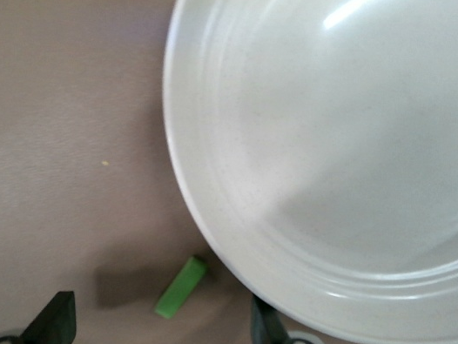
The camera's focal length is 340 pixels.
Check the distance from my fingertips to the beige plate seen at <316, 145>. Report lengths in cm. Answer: 10.1 cm
